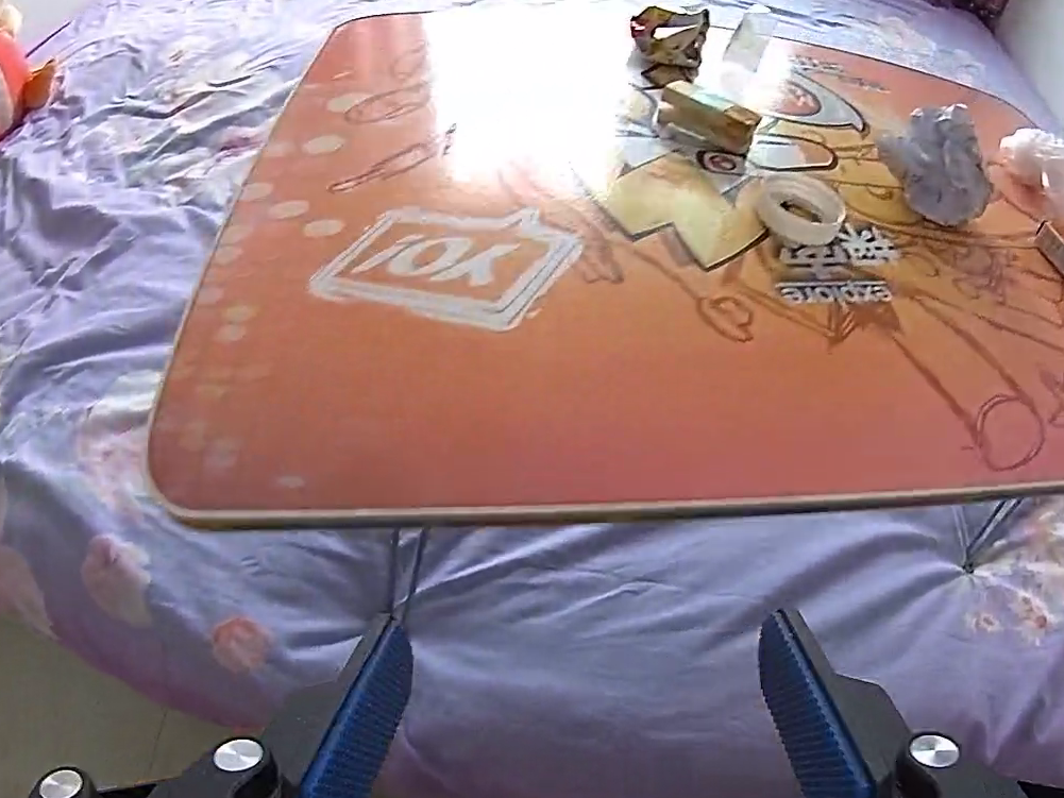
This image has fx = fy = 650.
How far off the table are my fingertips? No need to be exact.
3 cm

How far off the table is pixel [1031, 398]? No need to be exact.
0 cm

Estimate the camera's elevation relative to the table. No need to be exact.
16 cm

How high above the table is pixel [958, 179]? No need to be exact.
3 cm

